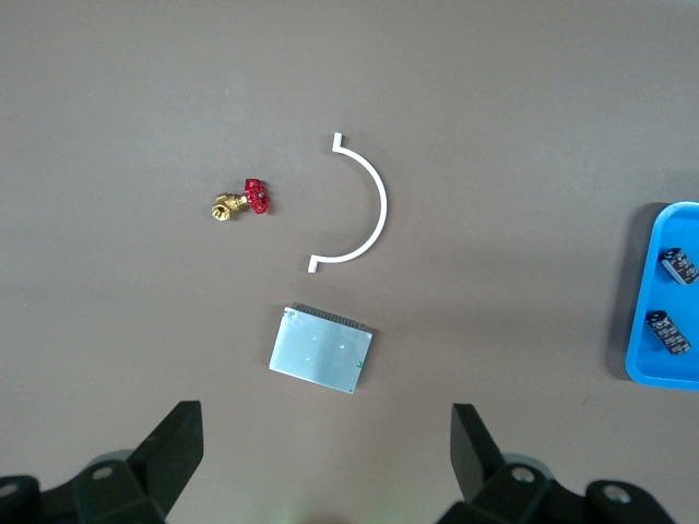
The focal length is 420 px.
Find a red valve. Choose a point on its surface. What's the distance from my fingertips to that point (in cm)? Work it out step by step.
Where the fingertips would meet: pixel (326, 426), depth ≈ 16.4 cm
Red valve: pixel (256, 191), depth ≈ 57.5 cm
Forward = object depth − fingertip depth = 57.5 − 16.4 = 41.1 cm
Right of the fingertips ≈ -12.1 cm
Down from the fingertips ≈ -16.4 cm
Total distance = √(forward² + right² + down²) = √(41.1² + (-12.1)² + (-16.4)²) = 45.9 cm
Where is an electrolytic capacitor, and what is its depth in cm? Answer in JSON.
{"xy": [659, 321], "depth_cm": 59.0}
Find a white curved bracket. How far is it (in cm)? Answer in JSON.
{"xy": [317, 259], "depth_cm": 60.2}
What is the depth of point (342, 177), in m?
0.60
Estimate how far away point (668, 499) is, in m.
0.66
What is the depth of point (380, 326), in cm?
63.7
